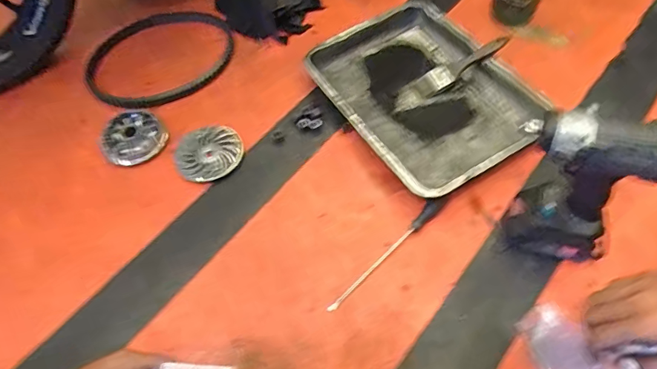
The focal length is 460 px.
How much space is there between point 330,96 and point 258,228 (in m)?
0.268

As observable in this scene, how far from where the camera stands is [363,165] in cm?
76.4

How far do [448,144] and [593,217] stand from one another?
262mm

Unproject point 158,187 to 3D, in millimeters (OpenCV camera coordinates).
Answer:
(-288, 6, 773)

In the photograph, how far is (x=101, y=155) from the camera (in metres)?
0.829

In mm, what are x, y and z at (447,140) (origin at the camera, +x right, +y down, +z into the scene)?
(206, -77, 790)

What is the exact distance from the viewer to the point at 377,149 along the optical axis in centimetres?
72.4

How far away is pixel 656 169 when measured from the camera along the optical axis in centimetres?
46.8

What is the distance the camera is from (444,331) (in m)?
0.619

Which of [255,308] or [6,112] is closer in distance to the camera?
[255,308]

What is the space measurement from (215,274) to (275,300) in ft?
0.329

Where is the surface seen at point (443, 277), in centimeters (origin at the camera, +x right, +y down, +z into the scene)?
(16.6, 13.5, 66.1)

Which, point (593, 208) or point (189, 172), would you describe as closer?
point (593, 208)

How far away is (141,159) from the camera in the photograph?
0.817m

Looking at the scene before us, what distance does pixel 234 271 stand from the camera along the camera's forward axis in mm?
680

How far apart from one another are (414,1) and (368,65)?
190 mm

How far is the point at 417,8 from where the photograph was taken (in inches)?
36.66

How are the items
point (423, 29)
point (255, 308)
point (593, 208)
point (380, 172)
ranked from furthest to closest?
point (423, 29)
point (380, 172)
point (255, 308)
point (593, 208)

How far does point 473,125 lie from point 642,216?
0.965 ft

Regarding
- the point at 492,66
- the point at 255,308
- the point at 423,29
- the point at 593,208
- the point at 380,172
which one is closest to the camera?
the point at 593,208

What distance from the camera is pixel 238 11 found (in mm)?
1053

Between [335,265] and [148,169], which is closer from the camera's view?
[335,265]

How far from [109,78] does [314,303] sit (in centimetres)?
66.1
